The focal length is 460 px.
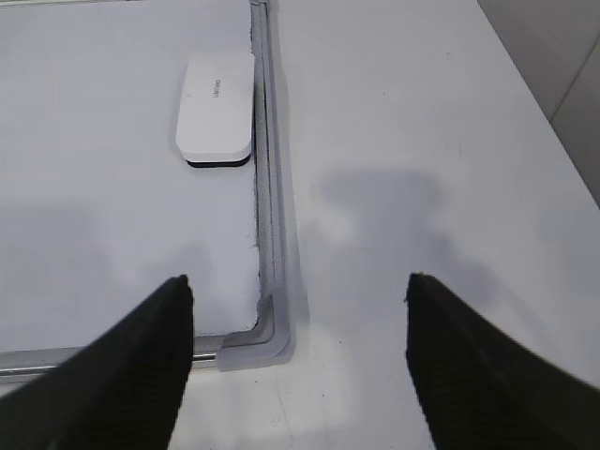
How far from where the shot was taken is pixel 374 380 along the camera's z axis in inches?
11.65

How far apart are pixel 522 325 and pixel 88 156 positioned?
0.367 metres

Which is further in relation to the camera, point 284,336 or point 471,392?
point 284,336

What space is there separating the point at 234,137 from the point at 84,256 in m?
0.145

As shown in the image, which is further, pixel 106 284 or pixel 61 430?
pixel 106 284

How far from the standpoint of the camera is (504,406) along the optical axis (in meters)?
0.071

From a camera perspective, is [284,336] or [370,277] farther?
[370,277]

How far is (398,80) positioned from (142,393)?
1.423 feet

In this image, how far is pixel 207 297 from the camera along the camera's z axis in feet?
1.046

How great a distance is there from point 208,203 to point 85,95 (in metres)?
0.188

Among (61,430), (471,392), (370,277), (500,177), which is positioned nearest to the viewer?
(61,430)

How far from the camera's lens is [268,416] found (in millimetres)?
284

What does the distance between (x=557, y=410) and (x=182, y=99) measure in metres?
0.380

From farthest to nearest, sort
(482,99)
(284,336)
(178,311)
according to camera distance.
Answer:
(482,99)
(284,336)
(178,311)

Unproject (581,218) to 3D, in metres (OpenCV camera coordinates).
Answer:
(0.221, 0.009, 0.366)

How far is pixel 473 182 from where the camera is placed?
1.275 feet

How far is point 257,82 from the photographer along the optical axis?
458 mm

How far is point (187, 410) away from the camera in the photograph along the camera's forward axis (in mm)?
285

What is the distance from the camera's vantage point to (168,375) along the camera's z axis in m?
0.097

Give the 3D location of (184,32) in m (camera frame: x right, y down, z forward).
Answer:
(-0.130, -0.193, 0.509)

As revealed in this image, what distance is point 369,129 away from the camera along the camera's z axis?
42.6cm

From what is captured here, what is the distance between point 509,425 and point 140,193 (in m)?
0.349

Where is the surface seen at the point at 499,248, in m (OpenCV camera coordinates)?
(0.149, 0.031, 0.351)
